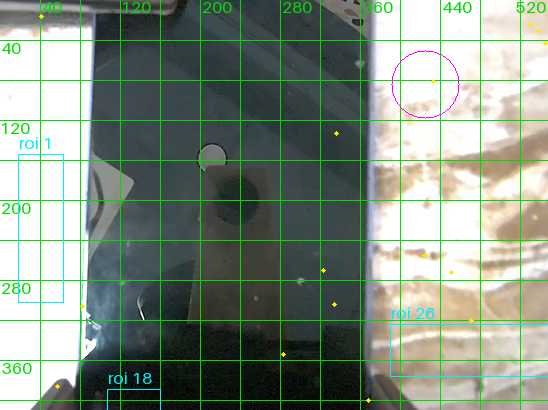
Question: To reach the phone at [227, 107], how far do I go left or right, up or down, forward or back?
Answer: Right by 0.3 cm, up by 5.9 cm, forward by 3.3 cm

